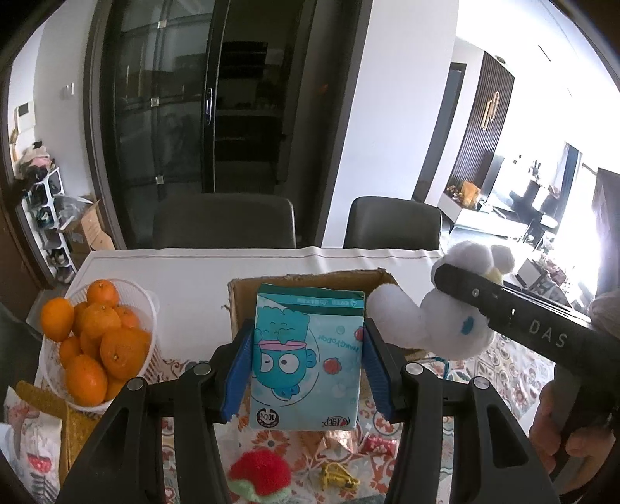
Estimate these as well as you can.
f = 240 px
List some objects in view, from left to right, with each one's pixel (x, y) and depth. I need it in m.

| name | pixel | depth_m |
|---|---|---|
| orange fruit | [123, 351] | 0.223 |
| orange fruit | [128, 319] | 0.316 |
| black chair | [205, 220] | 0.543 |
| black chair | [374, 222] | 0.686 |

